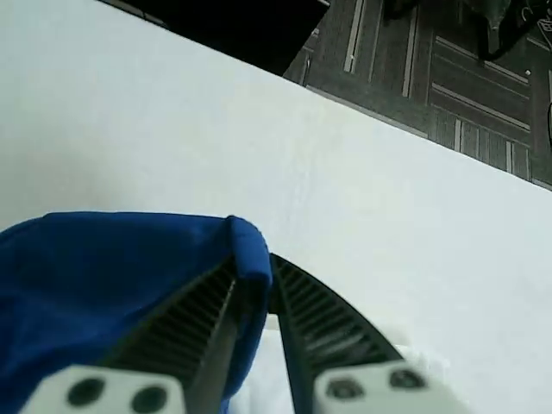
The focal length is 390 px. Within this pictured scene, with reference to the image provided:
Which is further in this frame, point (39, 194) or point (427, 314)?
point (427, 314)

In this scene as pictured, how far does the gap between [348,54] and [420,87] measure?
0.934ft

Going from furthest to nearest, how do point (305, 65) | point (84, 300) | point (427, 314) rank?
1. point (305, 65)
2. point (427, 314)
3. point (84, 300)

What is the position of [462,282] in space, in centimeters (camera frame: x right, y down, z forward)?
(16.3, 6.9, 35.7)

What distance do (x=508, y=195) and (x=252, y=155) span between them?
27.3 cm

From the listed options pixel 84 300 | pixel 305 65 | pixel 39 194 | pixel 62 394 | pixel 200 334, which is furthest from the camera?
pixel 305 65

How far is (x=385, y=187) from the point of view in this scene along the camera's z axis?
1.188 ft

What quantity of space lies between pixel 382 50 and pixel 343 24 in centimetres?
16.2

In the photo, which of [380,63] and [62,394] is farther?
[380,63]

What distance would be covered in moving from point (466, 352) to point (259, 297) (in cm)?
28.2

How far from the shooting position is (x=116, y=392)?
72mm

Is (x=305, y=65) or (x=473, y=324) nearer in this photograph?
(x=473, y=324)

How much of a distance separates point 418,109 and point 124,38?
119.3 cm

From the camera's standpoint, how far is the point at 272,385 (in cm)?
26.2

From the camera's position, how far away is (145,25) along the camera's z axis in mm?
335

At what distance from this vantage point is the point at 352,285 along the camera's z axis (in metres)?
0.322

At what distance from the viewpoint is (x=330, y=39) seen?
4.298 feet

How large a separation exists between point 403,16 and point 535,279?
133.6 centimetres

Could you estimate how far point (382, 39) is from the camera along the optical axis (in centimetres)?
138.5

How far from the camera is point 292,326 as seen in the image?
98mm

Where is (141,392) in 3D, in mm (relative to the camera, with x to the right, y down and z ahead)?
(-26, 34, 73)

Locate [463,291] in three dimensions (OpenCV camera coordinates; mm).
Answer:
(162, 77, 354)

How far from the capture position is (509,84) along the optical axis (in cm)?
153.4
